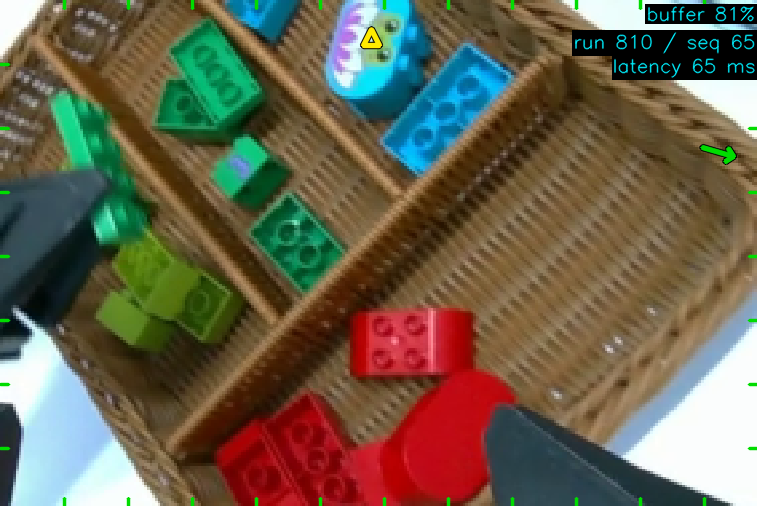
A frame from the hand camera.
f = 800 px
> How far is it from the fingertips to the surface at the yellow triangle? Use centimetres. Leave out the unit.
30.0
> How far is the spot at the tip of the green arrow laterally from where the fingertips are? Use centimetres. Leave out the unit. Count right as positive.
+18.1
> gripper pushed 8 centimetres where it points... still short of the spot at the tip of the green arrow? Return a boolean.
True
